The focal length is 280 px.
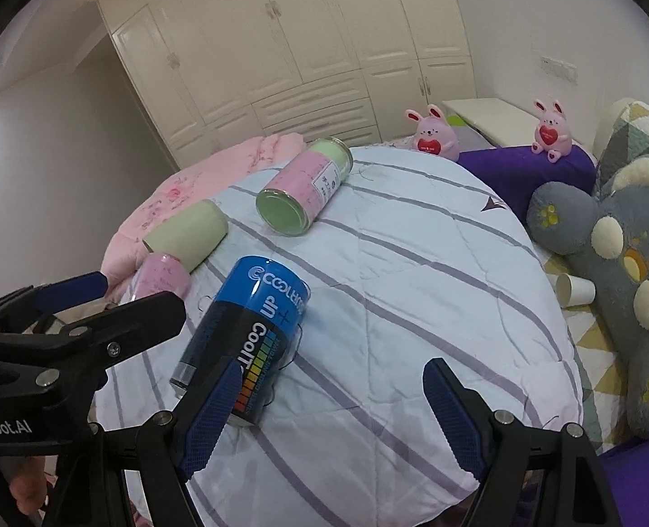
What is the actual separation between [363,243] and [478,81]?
1979mm

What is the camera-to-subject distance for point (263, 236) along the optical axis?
1.106 ft

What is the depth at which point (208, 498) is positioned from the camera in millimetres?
129

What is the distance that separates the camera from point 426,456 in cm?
12.0

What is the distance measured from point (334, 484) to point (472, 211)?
0.861ft

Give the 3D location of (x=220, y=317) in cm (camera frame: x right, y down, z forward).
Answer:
(-6.6, 3.3, 16.7)

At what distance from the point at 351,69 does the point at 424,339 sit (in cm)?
193.2

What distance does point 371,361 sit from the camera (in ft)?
0.58

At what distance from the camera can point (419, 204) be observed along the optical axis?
0.28 metres

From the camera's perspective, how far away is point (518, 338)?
0.15m

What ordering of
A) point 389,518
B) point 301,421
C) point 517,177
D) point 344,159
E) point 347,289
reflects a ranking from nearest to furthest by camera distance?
1. point 389,518
2. point 301,421
3. point 347,289
4. point 344,159
5. point 517,177

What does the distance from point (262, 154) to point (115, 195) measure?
7.058 ft

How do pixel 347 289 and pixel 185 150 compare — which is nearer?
pixel 347 289

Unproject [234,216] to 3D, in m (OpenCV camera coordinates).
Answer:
(-0.137, -0.073, 0.406)

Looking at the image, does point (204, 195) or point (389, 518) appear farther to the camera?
point (204, 195)

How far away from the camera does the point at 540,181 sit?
1.688 ft

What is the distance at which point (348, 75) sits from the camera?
5.160 ft

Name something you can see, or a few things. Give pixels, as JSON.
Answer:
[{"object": "paper cup", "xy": [574, 289]}]
